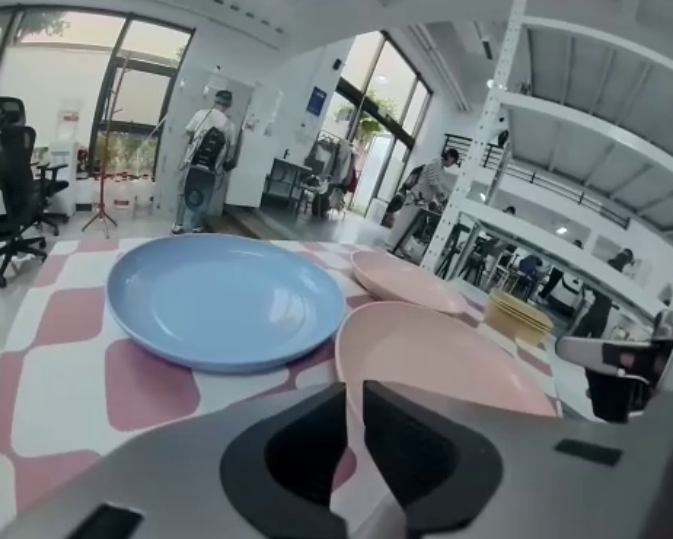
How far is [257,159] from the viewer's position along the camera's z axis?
9.034 feet

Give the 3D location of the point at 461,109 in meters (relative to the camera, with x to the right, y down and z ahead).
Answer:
(4.137, -5.538, 5.896)

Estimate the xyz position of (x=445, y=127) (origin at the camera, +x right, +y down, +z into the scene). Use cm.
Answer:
(354.4, -482.4, 614.0)

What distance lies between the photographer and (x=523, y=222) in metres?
0.525

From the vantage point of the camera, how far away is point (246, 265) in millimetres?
316

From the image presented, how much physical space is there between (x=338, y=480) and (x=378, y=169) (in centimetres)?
636.9

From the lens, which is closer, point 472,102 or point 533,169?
point 533,169

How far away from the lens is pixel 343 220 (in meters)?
4.343

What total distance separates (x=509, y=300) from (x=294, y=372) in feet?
1.785

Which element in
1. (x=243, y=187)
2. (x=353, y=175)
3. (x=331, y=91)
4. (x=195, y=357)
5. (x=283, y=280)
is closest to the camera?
(x=195, y=357)

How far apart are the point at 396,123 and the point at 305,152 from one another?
3216 mm

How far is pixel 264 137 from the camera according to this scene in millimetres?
2674

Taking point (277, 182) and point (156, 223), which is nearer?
point (156, 223)

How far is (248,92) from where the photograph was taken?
2260mm

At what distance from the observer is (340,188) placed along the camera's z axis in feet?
14.354

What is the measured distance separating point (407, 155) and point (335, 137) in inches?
122.89

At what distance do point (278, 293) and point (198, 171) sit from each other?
7.638 ft

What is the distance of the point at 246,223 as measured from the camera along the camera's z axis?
2500 millimetres

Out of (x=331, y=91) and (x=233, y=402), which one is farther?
(x=331, y=91)

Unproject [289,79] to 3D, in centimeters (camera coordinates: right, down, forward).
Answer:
(-78.1, -295.6, 280.0)

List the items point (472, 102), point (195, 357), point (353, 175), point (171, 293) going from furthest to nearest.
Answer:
1. point (472, 102)
2. point (353, 175)
3. point (171, 293)
4. point (195, 357)

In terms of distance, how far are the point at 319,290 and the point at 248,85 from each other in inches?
126.66

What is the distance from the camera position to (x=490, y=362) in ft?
0.750
